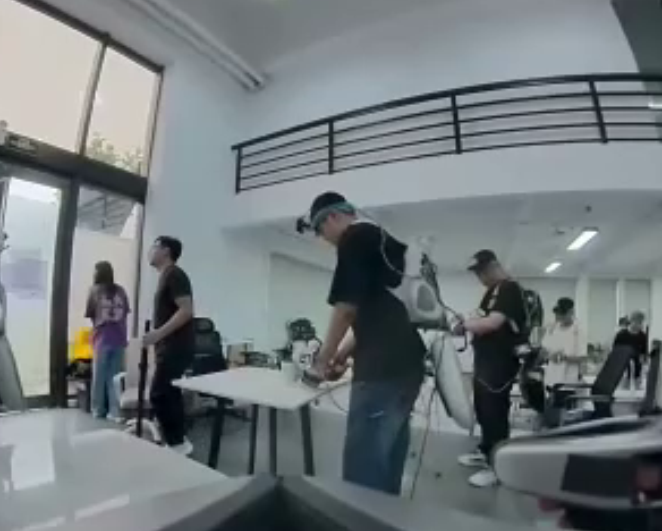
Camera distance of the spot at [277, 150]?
Approximately 4.78 metres

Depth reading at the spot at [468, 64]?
Approximately 3.85 metres

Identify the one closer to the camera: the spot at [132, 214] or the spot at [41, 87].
The spot at [41, 87]

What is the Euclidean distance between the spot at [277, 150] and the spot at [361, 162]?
Approximately 1.31 metres

